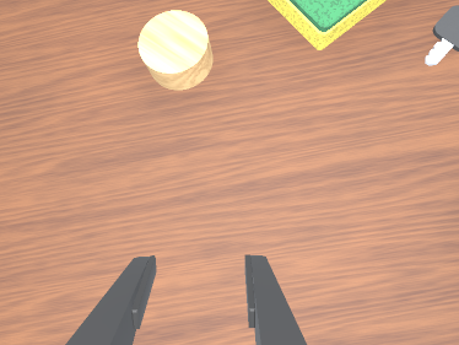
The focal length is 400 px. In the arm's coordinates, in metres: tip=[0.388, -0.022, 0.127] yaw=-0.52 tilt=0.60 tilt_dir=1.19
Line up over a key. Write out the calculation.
Key: pixel (455, 33)
Where the gripper would land, going straight down: (227, 265)
Gap right in the picture ~ 0.135 m
Gap up in the picture ~ 0.130 m
Picture right, in the arm's axes = (cos(yaw), sin(yaw)) = (cos(-0.52), sin(-0.52)) = (0.868, -0.497)
Picture up, in the arm's axes = (-sin(yaw), cos(yaw)) = (0.497, 0.868)
Move = gap right * picture right + gap up * picture up = 0.135 * (0.868, -0.497) + 0.130 * (0.497, 0.868) = (0.182, 0.046) m
Target = tip + move = (0.388, -0.022) + (0.182, 0.046) = (0.570, 0.024) m
Distance to move = sqrt(0.182**2 + 0.046**2) = 0.188 m
Already lined up (within 0.02 m)? 0.188 >= 0.02, so no
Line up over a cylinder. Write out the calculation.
Cylinder: pixel (176, 49)
Where the gripper would land, going straight down: (227, 265)
Gap right in the picture ~ -0.026 m
Gap up in the picture ~ 0.119 m
Picture right, in the arm's axes = (cos(yaw), sin(yaw)) = (cos(-0.52), sin(-0.52)) = (0.868, -0.497)
Picture up, in the arm's axes = (-sin(yaw), cos(yaw)) = (0.497, 0.868)
Move = gap right * picture right + gap up * picture up = -0.026 * (0.868, -0.497) + 0.119 * (0.497, 0.868) = (0.037, 0.116) m
Target = tip + move = (0.388, -0.022) + (0.037, 0.116) = (0.425, 0.094) m
Distance to move = sqrt(0.037**2 + 0.116**2) = 0.122 m
Already lined up (within 0.02 m)? 0.122 >= 0.02, so no
